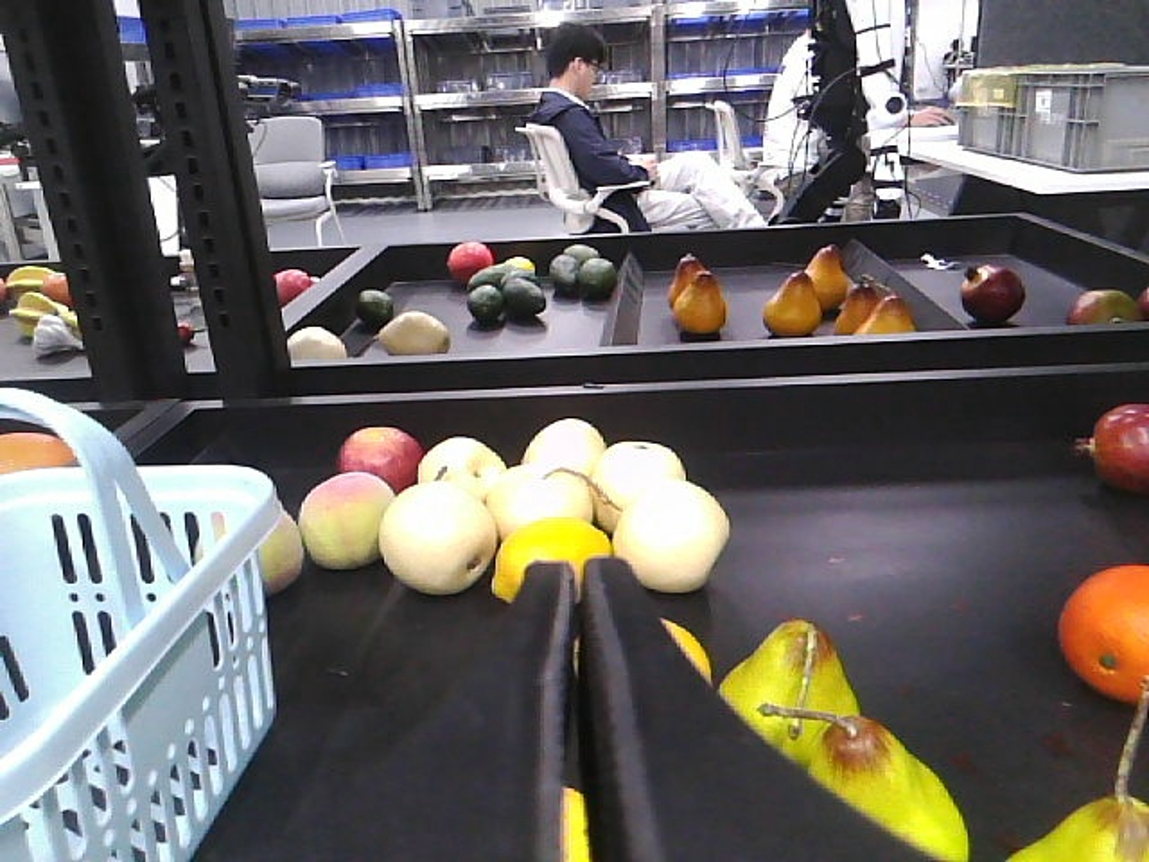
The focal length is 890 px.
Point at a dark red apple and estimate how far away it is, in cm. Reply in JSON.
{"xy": [991, 288], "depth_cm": 116.4}
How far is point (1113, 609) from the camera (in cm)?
49.7
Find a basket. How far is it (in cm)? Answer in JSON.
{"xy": [137, 699], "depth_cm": 37.7}
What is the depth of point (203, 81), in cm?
81.2
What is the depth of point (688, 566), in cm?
61.4
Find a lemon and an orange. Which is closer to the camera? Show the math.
Lemon: at (552, 539), depth ≈ 61.6 cm
Orange: at (1103, 627), depth ≈ 49.8 cm
Depths: 49.8 < 61.6
Answer: orange
